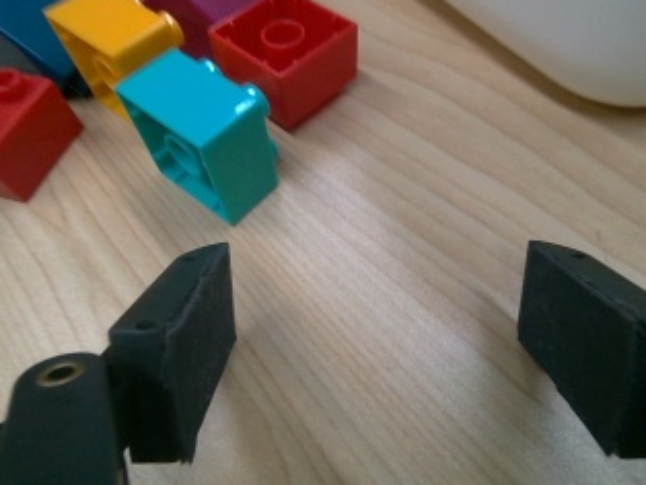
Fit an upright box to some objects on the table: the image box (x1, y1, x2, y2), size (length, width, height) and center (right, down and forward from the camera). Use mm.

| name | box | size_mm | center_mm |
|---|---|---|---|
| blue toy block | [117, 49, 278, 224] | [32, 21, 31] | [-30, -25, 117] |

